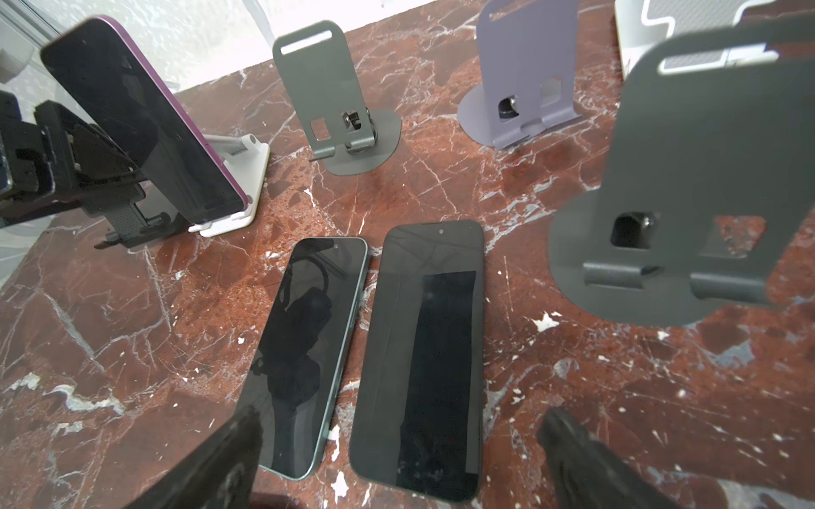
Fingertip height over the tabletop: 0.08 metres
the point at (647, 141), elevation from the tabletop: 0.08 metres
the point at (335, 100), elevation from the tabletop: 0.06 metres
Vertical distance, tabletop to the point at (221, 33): 0.04 metres
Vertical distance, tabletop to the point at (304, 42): 0.10 metres
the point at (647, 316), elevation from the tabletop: 0.00 metres
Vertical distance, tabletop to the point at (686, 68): 0.10 metres
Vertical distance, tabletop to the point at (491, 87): 0.05 metres
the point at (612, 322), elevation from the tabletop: 0.00 metres
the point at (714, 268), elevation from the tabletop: 0.04 metres
